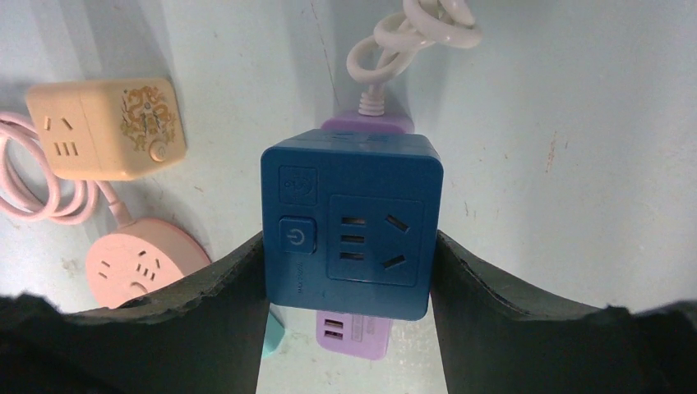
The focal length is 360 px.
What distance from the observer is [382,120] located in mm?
191

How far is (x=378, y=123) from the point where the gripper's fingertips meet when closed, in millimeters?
69

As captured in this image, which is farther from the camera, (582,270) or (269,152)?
(582,270)

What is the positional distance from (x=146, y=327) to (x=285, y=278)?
0.067m

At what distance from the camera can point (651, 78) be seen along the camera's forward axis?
0.172 meters

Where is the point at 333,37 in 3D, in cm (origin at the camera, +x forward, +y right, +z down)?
(20.2, -1.0, -9.2)

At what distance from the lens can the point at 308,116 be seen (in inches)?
8.69

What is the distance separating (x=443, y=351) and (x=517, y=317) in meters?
0.065

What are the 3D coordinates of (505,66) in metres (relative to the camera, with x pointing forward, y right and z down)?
(0.186, 0.081, -0.069)

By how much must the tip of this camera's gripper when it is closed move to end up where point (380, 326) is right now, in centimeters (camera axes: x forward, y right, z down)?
(7.3, 1.9, 6.3)

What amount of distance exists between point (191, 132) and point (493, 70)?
0.645 ft

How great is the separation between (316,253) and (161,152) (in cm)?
15.8

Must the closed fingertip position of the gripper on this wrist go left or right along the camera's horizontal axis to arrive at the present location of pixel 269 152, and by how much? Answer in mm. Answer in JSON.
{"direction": "left", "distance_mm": 25}

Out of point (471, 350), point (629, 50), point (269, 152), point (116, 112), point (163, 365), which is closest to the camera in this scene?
point (163, 365)

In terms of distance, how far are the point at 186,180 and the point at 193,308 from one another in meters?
0.208

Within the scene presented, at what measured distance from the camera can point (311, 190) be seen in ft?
0.370

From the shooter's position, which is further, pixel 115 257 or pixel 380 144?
pixel 115 257

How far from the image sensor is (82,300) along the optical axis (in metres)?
0.338

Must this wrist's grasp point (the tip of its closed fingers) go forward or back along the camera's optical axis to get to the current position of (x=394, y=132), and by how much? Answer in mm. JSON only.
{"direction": "forward", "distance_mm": 34}

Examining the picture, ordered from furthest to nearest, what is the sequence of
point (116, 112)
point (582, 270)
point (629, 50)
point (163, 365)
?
point (582, 270)
point (116, 112)
point (629, 50)
point (163, 365)

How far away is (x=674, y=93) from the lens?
17.2 cm

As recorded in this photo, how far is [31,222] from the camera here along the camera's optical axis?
1.040ft

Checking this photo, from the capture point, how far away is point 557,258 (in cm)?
21.4

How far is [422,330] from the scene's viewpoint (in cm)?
25.6

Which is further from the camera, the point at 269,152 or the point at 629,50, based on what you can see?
the point at 629,50

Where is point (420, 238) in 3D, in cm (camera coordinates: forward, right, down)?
(11.1, 2.2, 1.3)
